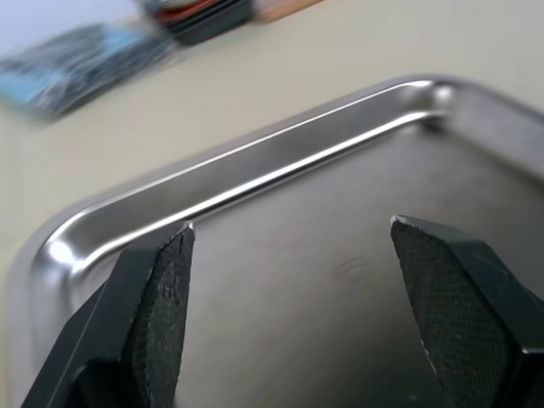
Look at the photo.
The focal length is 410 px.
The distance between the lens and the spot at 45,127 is 37.0 cm.
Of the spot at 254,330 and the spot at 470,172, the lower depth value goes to the spot at 254,330.
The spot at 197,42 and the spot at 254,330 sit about 36.9 cm from each other.
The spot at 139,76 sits 42.4 cm from the camera.
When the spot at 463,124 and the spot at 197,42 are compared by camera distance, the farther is the spot at 197,42.
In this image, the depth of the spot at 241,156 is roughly 26.1 cm.
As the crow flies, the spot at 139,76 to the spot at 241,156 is 22.9 cm.
